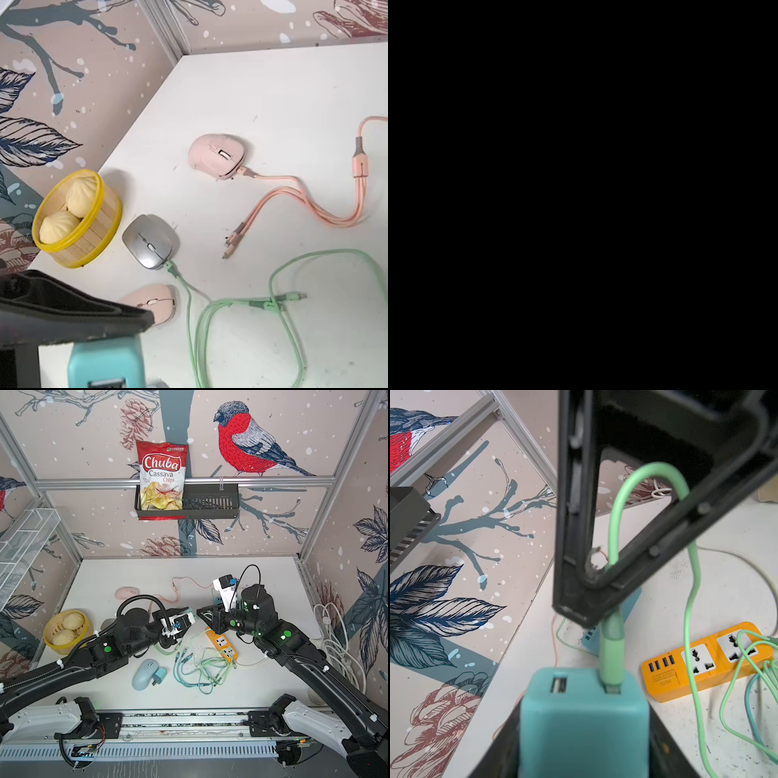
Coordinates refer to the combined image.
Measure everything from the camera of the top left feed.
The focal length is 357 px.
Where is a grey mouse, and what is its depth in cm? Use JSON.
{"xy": [147, 242], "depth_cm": 54.0}
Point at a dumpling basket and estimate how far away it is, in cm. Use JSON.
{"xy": [98, 233], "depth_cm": 60.3}
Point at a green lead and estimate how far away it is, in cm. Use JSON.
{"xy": [188, 287], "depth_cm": 48.0}
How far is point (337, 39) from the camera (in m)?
0.59
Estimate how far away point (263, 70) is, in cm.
62.6
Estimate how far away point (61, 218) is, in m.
0.62
